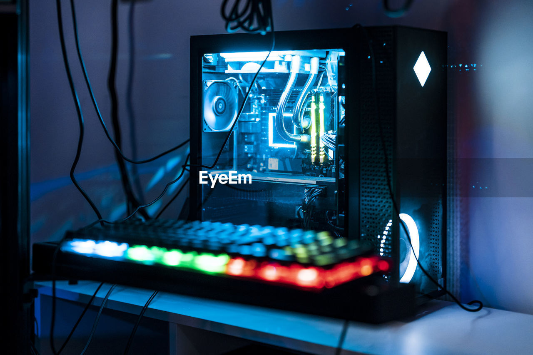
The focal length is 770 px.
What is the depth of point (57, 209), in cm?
150.0
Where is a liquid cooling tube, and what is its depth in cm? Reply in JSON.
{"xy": [283, 104], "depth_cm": 127.9}
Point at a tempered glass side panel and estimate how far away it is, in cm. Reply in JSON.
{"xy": [272, 138], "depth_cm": 131.0}
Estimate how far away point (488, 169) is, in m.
1.22
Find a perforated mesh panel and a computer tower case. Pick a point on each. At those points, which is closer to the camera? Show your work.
Perforated mesh panel: at (374, 145), depth ≈ 110.9 cm
Computer tower case: at (327, 137), depth ≈ 122.5 cm
Comparison: 110.9 < 122.5
Closer: perforated mesh panel
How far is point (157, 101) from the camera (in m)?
1.55
